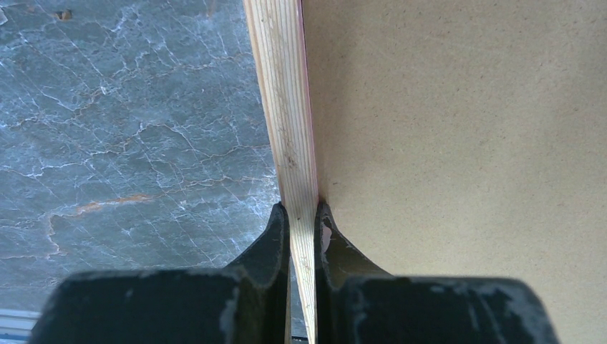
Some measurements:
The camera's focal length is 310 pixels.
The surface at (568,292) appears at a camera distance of 20 centimeters.
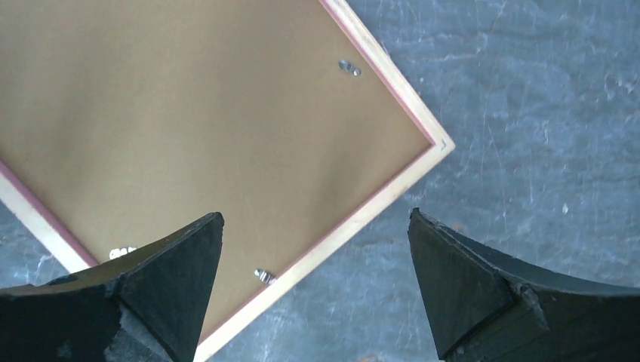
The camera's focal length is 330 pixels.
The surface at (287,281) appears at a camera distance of 31 centimeters.
